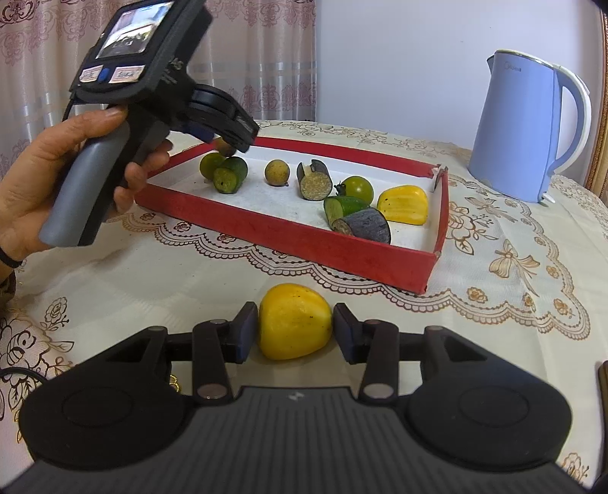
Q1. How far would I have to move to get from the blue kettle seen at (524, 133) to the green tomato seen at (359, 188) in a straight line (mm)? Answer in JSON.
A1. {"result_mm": 302}

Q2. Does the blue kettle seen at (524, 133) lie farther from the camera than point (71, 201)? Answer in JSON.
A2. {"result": true}

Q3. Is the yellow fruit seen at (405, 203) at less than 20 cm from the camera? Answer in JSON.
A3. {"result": false}

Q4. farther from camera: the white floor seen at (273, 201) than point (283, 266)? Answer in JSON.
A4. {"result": true}

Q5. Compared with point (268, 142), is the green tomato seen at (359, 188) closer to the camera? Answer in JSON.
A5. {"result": true}

